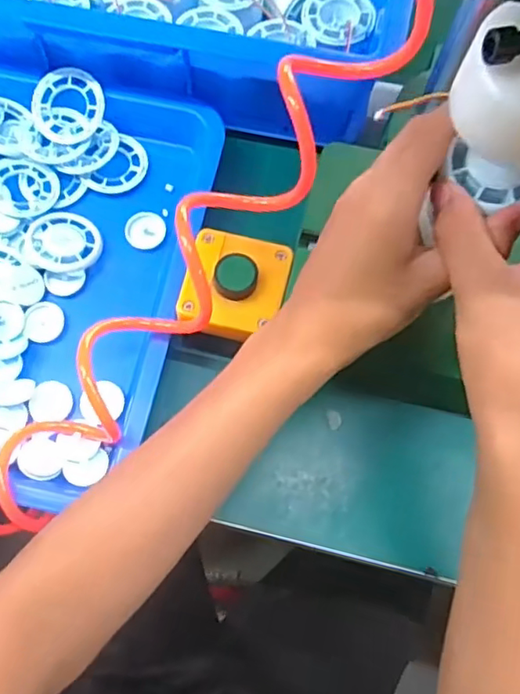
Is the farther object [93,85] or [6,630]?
[93,85]

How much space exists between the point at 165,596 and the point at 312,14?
50.6cm

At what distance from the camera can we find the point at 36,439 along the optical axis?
15.22 inches

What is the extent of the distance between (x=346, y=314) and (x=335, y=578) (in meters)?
0.387

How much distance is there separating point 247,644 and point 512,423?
39.3 centimetres

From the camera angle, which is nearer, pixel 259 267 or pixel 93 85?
pixel 259 267

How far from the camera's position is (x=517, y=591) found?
0.930ft

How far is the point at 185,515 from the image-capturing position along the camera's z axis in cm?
31.5

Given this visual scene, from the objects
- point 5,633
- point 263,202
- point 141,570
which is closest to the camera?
point 5,633

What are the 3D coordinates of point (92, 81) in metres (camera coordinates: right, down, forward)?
(-0.134, -0.205, 0.462)

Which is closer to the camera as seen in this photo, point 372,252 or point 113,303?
point 372,252

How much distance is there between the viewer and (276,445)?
41.4cm

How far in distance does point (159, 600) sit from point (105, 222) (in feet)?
1.119

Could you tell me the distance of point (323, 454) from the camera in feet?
1.341

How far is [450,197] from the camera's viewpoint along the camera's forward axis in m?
0.302

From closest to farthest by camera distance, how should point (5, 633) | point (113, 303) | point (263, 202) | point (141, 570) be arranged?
point (5, 633) → point (141, 570) → point (263, 202) → point (113, 303)

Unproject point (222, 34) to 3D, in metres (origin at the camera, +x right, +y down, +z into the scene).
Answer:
(-0.031, -0.234, 0.460)

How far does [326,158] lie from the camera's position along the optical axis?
42.8 cm

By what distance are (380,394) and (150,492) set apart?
0.707ft

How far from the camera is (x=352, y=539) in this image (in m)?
0.393

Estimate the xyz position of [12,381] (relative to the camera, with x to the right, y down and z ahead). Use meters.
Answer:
(-0.180, 0.026, 0.399)

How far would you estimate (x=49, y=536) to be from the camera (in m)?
0.295

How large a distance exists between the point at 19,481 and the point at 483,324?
29.3 cm
